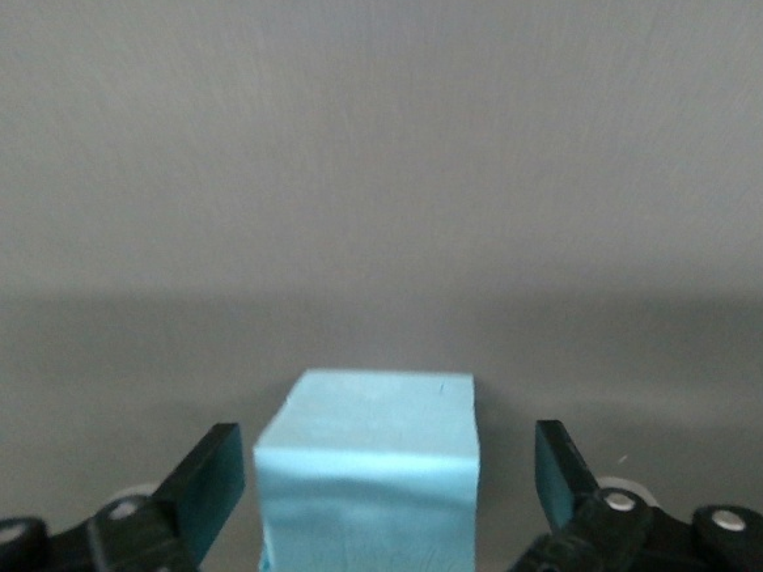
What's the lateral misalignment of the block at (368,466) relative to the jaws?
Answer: 0.4 centimeters to the left
